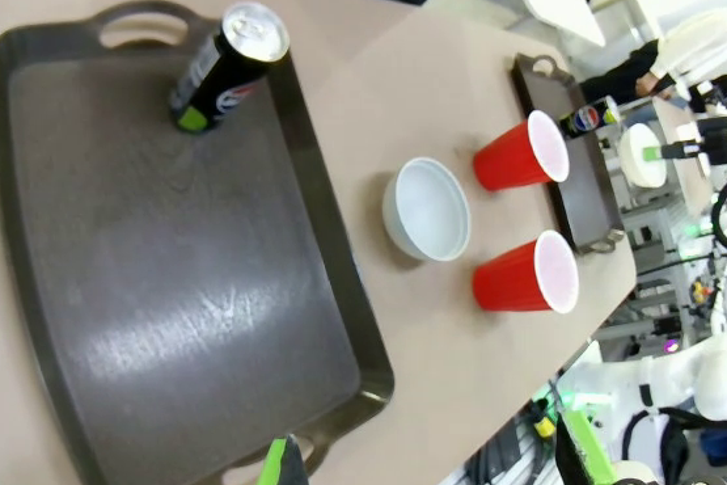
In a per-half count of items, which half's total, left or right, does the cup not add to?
Left.
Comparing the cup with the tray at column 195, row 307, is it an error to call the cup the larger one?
Yes.
